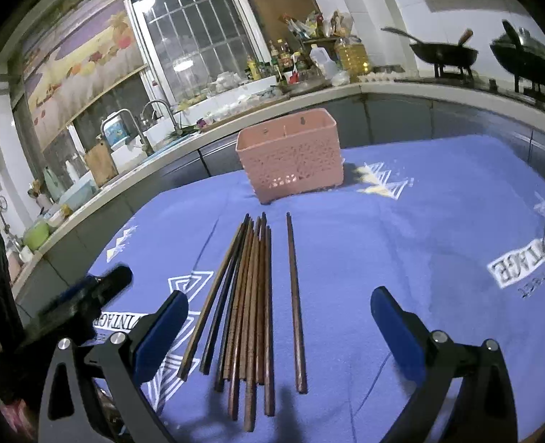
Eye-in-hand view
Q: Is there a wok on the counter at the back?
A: Yes, there is a dark wok on the counter at the back.
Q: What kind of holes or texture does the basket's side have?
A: A grid of small holes
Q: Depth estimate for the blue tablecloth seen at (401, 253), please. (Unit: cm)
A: Approximately 21.1 cm.
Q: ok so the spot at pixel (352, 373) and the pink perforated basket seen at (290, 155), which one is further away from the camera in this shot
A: The pink perforated basket seen at (290, 155).
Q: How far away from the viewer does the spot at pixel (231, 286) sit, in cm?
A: Approximately 26.2 cm.
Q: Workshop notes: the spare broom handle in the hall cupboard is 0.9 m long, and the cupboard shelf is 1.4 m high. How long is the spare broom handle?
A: The spare broom handle is 0.9 m long.
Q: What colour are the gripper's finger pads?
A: Black
